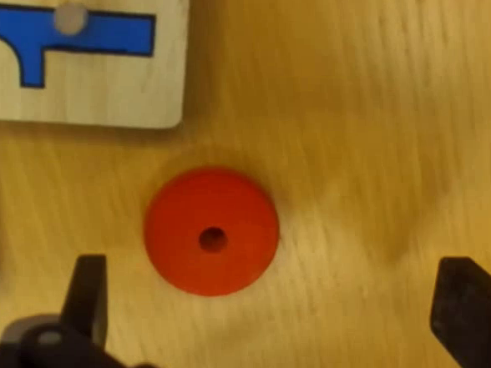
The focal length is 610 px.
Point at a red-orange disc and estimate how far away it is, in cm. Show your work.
Pixel: (211, 228)
Opposite edges: (144, 231), (278, 231)
Apparent size = 278 - 144 = 134 px
Real size ≈ 3.6 cm
Distance = focal length × real size / apparent size = 610 × 3.6 / 134 = 16.4 cm
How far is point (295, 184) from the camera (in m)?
0.17
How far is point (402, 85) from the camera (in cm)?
16.2
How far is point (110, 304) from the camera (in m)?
0.18
